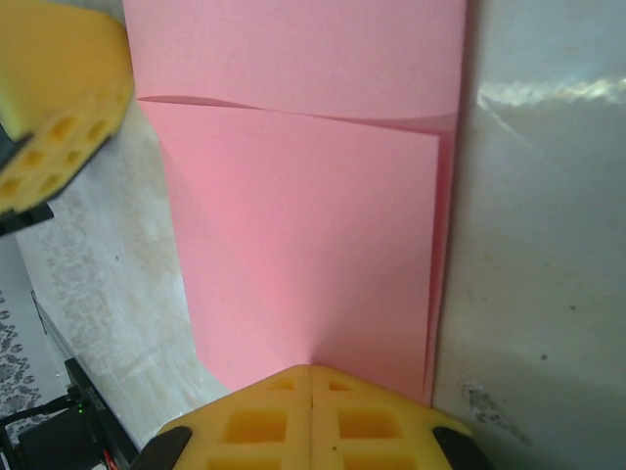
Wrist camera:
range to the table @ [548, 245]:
4.8 cm
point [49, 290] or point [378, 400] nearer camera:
Point [378, 400]
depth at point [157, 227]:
13.8 cm
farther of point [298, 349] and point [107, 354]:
Point [107, 354]
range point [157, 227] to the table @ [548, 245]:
12.5 cm
